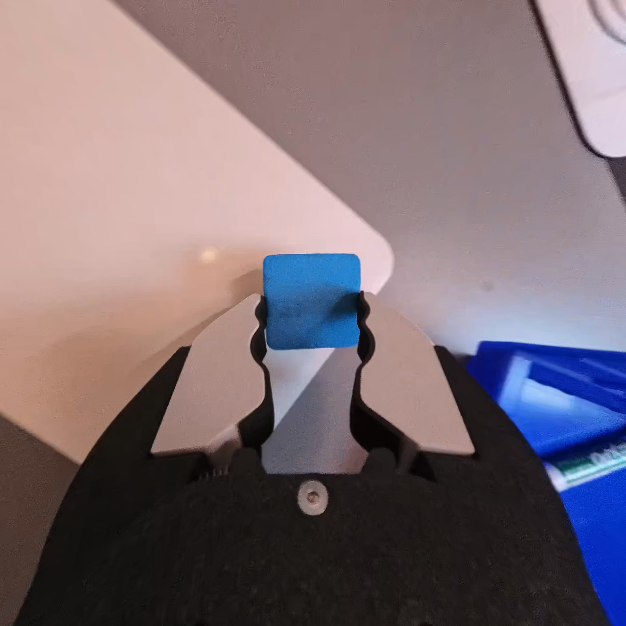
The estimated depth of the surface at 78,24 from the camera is 0.161 meters.
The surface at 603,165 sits 0.209 meters from the camera.
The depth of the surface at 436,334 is 0.192 meters.
